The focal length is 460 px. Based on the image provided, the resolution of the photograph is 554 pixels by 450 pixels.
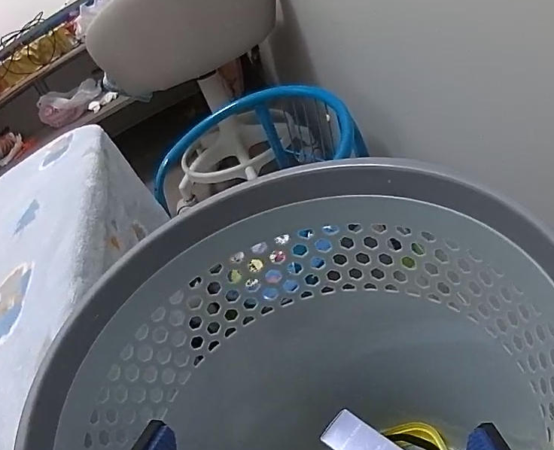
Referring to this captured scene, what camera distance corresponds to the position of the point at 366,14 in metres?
0.516

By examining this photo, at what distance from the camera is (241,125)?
1.089 metres

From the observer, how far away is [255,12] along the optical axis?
2.673 ft

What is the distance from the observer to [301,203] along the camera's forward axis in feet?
0.839

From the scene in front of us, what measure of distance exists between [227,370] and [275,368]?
0.036m

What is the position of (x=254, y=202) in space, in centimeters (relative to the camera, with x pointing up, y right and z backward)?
(1.2, -1.2, -25.8)

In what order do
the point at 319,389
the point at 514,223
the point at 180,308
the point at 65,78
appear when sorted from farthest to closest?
1. the point at 65,78
2. the point at 319,389
3. the point at 180,308
4. the point at 514,223

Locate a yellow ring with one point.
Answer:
(422, 436)

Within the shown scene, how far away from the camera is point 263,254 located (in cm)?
27.2

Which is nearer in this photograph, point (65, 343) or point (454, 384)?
point (65, 343)

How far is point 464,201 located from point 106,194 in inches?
13.43

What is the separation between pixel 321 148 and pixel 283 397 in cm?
78.6

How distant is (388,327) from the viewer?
0.286 metres

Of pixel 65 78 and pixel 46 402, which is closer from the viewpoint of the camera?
pixel 46 402

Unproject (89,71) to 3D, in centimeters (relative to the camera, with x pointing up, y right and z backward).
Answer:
(52.4, -62.0, -138.8)

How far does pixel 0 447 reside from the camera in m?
0.210

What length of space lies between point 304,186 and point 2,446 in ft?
0.751

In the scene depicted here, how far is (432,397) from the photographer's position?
1.005ft
